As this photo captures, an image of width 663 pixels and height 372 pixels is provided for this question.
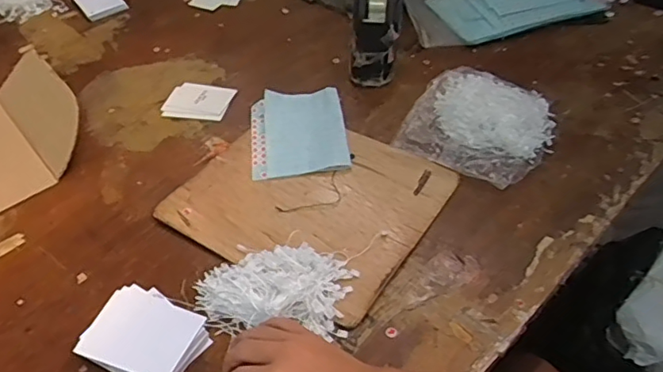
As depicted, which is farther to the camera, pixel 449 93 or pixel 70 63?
pixel 70 63

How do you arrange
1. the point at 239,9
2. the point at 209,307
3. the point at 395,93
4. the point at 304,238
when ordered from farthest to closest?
the point at 239,9 > the point at 395,93 > the point at 304,238 > the point at 209,307

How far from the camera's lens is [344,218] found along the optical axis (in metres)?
0.63

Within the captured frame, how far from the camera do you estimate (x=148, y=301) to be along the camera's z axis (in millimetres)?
552

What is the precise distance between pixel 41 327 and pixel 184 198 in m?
0.20

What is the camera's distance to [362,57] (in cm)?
77.7

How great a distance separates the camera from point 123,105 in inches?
32.14

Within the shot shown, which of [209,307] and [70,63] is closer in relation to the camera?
[209,307]

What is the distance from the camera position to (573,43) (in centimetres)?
84.2

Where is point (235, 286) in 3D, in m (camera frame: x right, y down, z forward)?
(-0.098, 0.102, 0.561)

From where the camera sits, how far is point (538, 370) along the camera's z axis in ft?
2.42

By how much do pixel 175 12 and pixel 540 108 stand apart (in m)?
0.65

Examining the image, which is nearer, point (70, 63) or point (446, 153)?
point (446, 153)

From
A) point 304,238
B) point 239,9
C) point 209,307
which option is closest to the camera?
point 209,307

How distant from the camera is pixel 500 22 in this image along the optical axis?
889mm

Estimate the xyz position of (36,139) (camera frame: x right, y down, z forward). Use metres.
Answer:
(-0.394, -0.062, 0.739)

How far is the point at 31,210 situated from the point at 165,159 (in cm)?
17.0

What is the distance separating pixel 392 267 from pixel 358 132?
0.719 feet

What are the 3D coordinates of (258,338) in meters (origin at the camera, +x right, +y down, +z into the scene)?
(-0.065, 0.134, 0.486)

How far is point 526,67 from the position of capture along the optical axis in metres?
0.82

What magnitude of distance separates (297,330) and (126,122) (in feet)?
1.47

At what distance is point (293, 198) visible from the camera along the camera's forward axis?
65.7cm

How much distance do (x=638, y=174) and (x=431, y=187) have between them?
246 mm
